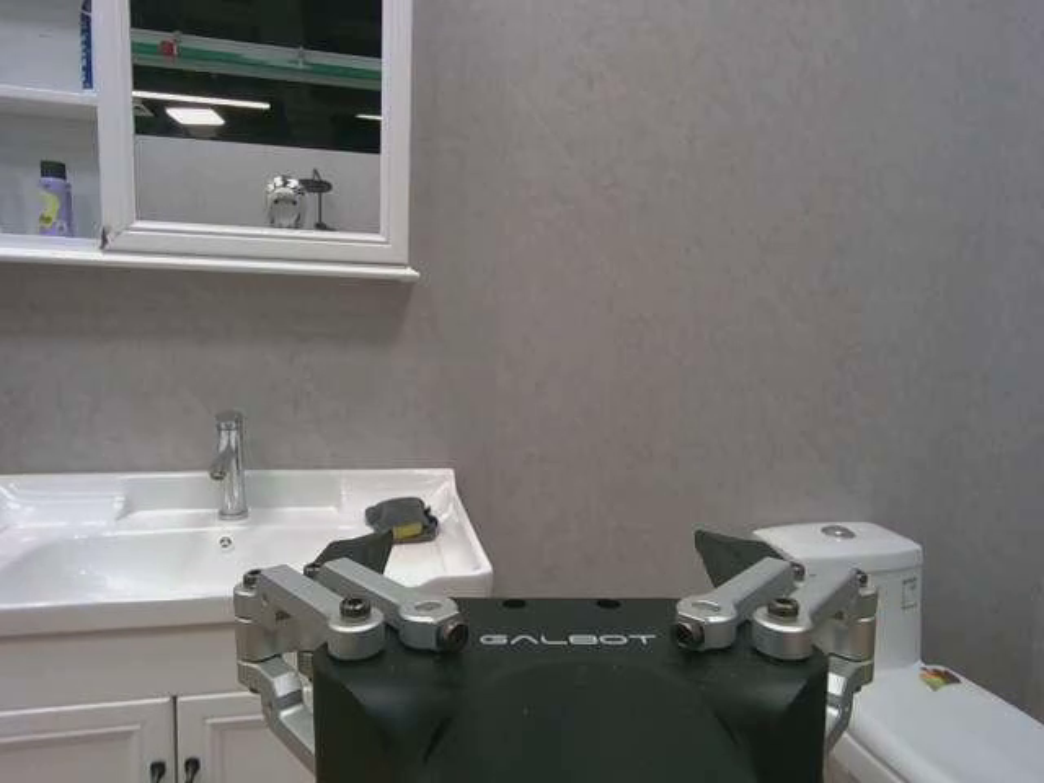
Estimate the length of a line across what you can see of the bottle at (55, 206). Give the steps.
True size ≈ 11.3 cm
Edges: (55, 162), (55, 235)
Size in pixels = 235 - 162 = 73 px
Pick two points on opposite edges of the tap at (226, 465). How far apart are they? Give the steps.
True size ≈ 18.9 cm
Edges: (224, 412), (230, 519)
Size in pixels = sqrt((230 - 224)^2 + (519 - 412)^2) = 107 px
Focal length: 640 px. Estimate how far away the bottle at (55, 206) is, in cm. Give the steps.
Distance = focal length * true size / size in pixels = 640 * 11.3 / 73 = 99.1 cm
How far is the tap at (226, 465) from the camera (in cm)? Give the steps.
Distance = focal length * true size / size in pixels = 640 * 18.9 / 107 = 113.0 cm
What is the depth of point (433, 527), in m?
1.01
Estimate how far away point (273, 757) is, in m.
0.77
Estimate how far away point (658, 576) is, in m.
1.34
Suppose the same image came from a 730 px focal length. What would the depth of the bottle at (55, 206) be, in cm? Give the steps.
Distance = focal length * true size / size in pixels = 730 * 11.3 / 73 = 113.0 cm
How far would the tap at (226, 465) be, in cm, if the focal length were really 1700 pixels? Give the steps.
Distance = focal length * true size / size in pixels = 1700 * 18.9 / 107 = 300.3 cm
